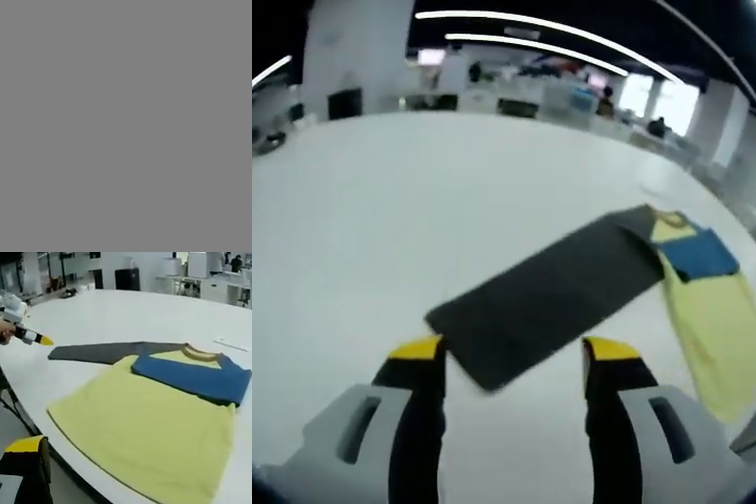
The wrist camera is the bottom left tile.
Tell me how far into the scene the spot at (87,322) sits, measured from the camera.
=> approximately 32.6 inches
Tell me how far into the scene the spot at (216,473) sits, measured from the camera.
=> approximately 8.8 inches
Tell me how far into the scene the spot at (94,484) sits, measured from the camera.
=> approximately 9.6 inches
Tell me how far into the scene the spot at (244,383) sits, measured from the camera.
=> approximately 14.0 inches
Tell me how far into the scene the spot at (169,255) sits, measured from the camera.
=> approximately 110.0 inches
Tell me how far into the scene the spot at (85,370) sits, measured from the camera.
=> approximately 19.7 inches
